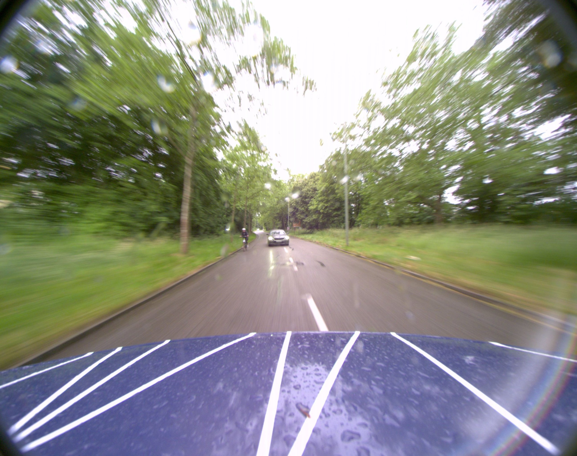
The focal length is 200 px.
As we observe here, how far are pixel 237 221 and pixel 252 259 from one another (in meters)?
31.9

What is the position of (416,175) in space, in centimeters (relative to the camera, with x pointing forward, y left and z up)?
(1575, -989, 422)

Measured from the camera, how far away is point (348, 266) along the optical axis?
341 inches

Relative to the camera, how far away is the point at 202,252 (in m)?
12.8

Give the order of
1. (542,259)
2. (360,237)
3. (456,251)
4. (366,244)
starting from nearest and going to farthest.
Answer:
1. (542,259)
2. (456,251)
3. (366,244)
4. (360,237)

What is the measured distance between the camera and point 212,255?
11732 mm

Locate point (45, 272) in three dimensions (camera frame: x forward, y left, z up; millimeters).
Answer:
(5803, 7008, -1210)

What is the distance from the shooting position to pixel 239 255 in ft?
45.5

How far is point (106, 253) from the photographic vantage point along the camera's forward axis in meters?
8.26

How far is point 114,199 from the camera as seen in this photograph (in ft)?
42.7

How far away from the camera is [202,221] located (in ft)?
65.0

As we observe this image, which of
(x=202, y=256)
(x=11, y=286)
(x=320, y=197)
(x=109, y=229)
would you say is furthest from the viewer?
(x=320, y=197)

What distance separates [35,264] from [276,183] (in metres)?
18.1

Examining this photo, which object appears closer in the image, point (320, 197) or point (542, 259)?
point (542, 259)

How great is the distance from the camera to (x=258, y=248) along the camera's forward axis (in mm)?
17556

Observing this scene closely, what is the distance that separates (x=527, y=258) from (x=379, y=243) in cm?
831

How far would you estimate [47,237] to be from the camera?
7.68 m

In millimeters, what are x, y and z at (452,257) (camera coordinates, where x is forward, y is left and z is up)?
(8411, -6747, -1138)

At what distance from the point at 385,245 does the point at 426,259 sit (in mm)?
5273

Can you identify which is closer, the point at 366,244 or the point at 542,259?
the point at 542,259

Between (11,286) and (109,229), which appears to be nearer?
(11,286)

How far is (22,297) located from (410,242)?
15.7 metres

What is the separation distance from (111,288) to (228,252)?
8.23 metres
